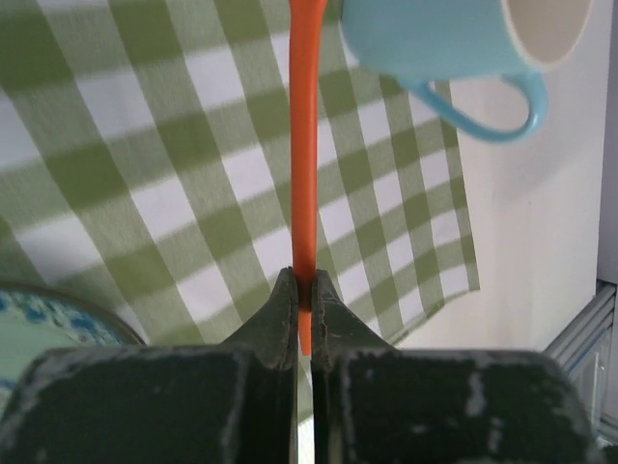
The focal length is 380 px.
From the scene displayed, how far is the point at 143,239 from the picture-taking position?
180 millimetres

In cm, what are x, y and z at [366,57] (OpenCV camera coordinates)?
(3.3, -10.5, 22.4)

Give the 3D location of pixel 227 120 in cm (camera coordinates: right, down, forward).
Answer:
(-4.3, -5.8, 19.2)

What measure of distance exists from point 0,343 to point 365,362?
7.18 inches

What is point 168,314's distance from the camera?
7.64 inches

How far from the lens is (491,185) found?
34.2 cm

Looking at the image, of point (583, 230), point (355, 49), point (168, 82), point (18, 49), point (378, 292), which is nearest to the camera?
point (18, 49)

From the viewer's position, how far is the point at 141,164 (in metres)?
0.17

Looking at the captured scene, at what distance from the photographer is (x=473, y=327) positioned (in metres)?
0.37

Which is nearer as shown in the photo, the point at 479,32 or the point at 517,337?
the point at 479,32

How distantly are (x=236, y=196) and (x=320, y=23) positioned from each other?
12.3 cm

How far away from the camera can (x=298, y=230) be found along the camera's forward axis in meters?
0.12

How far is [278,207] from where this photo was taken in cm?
21.9

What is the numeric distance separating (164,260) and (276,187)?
0.07 meters

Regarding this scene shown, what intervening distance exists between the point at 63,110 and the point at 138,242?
2.51 inches

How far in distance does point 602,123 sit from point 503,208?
219 millimetres

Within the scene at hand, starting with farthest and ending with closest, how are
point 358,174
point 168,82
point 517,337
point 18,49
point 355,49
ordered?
point 517,337, point 358,174, point 355,49, point 168,82, point 18,49

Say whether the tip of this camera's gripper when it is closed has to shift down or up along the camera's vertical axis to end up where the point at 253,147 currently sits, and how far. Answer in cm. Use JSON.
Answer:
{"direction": "up", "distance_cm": 6.5}

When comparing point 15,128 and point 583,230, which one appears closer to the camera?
point 15,128

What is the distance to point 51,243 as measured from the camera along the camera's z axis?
159 mm

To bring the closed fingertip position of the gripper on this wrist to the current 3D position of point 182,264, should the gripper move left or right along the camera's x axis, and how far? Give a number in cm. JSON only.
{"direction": "left", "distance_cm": 6.5}

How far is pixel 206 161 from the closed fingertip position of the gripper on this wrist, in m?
0.09

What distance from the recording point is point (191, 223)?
0.19 m

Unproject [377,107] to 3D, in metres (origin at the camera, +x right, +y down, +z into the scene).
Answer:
(0.043, -0.082, 0.247)

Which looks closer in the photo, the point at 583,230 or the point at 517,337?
the point at 517,337

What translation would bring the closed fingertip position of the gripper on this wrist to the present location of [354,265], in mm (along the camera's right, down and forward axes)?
(32, 4, 114)

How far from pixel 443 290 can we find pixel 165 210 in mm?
241
